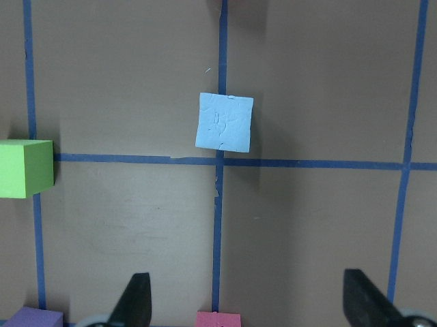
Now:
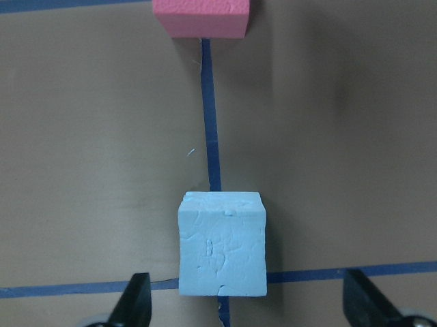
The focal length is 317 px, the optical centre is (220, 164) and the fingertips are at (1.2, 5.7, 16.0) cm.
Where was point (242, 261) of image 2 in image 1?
[235, 129]
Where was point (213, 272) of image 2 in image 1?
[217, 134]
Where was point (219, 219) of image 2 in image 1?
[225, 100]
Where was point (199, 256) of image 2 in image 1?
[210, 122]
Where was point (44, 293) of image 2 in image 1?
[97, 160]
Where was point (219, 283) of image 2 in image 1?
[220, 142]
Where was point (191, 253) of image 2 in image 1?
[205, 120]
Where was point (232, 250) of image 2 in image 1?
[230, 121]
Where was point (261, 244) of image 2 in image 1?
[248, 118]
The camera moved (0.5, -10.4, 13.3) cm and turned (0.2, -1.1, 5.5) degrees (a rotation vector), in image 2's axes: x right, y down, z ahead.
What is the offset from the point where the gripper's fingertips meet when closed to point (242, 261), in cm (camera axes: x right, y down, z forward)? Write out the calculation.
Same point in image 1: (235, 129)
Lens distortion: small
Corrected for the turn = (235, 129) rotated by (-0.2, 1.1, -5.5) degrees = (238, 129)
Parallax in y = 129 - 261 = -132 px
Pixels from centre = 129 - 164 = -35 px
Depth = (focal length * move down - pixels from centre * move ahead) / parallax = (317 * (-10.4) - (-35) * 13.3) / (-132) = (-3296.8 - (-465.5)) / (-132) = -2831.3 / (-132) = 21.4 cm
Right of the camera = (x - centre x) * depth / focal length = (242 - 220) * 21.4 / 317 = 1.5 cm
Down from the camera = (y - centre y) * depth / focal length = (261 - 164) * 21.4 / 317 = 6.5 cm
From the fingertips = (right, down, depth) - fingertips = (1.5, 6.5, 21.4) - (1.2, 5.7, 16.0) = (0.3, 0.8, 5.4) cm
Is that point where the fingertips would close? no
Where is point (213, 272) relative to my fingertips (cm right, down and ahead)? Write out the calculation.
Same point in image 1: (217, 134)
Lens distortion: small
Corrected for the turn = (217, 134) rotated by (-0.2, 1.1, -5.5) degrees = (220, 135)
Parallax in y = 135 - 272 = -137 px
Pixels from centre = 135 - 164 = -29 px
Depth = (focal length * move down - pixels from centre * move ahead) / parallax = (317 * (-10.4) - (-29) * 13.3) / (-137) = (-3296.8 - (-385.7)) / (-137) = -2911.1 / (-137) = 21.2 cm
Right of the camera = (x - centre x) * depth / focal length = (213 - 220) * 21.2 / 317 = -0.5 cm
Down from the camera = (y - centre y) * depth / focal length = (272 - 164) * 21.2 / 317 = 7.2 cm
From the fingertips = (right, down, depth) - fingertips = (-0.5, 7.2, 21.2) - (1.2, 5.7, 16.0) = (-1.7, 1.5, 5.2) cm
Is that point where the fingertips would close? no
